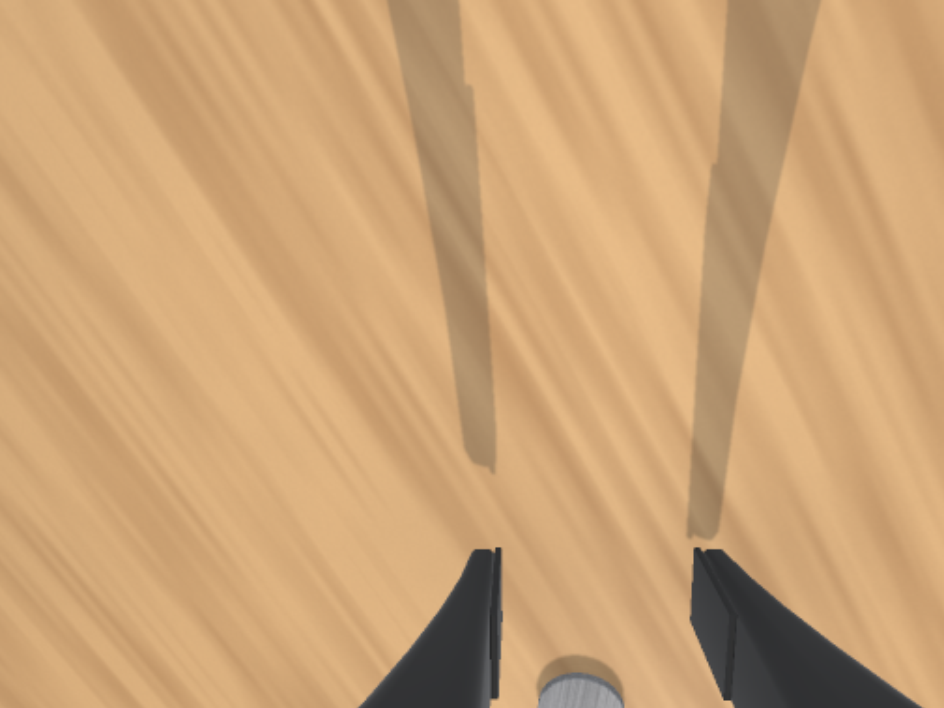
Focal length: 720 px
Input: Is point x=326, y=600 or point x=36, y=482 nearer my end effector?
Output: point x=326, y=600
